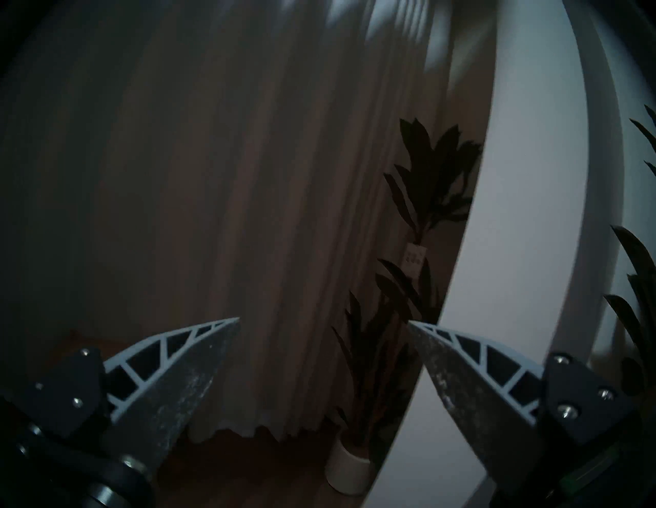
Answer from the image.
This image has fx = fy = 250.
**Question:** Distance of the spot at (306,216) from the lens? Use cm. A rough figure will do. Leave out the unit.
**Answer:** 105

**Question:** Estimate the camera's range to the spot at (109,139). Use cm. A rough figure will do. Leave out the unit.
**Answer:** 73

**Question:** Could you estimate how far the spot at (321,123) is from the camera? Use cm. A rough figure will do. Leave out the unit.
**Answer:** 100

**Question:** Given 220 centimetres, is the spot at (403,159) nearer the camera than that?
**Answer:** Yes

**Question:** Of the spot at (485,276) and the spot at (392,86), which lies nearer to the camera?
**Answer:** spot at (485,276)

